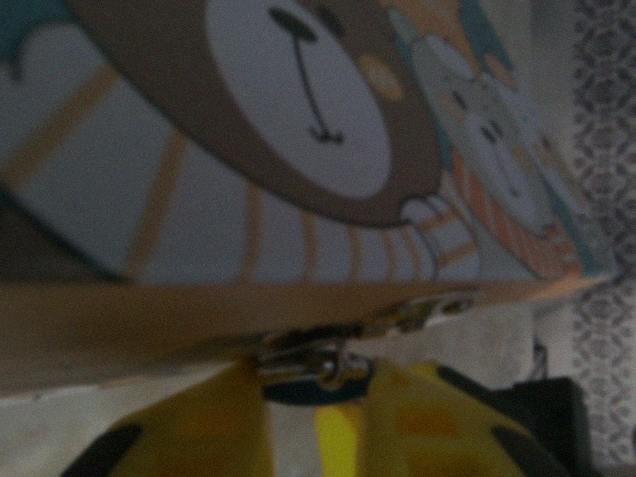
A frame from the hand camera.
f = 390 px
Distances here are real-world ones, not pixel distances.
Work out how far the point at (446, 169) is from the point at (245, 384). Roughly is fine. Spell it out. Six centimetres
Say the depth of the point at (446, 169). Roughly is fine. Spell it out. Seven centimetres
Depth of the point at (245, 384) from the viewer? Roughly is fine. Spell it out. Eight centimetres
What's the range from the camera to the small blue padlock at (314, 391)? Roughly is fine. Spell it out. Eight centimetres
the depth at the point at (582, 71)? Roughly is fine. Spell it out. Fifty-two centimetres
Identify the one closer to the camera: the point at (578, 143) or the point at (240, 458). The point at (240, 458)
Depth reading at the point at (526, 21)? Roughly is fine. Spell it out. Forty-eight centimetres
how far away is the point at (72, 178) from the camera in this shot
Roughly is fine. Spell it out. Three centimetres
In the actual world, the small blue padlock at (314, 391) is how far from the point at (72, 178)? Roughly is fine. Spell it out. Seven centimetres
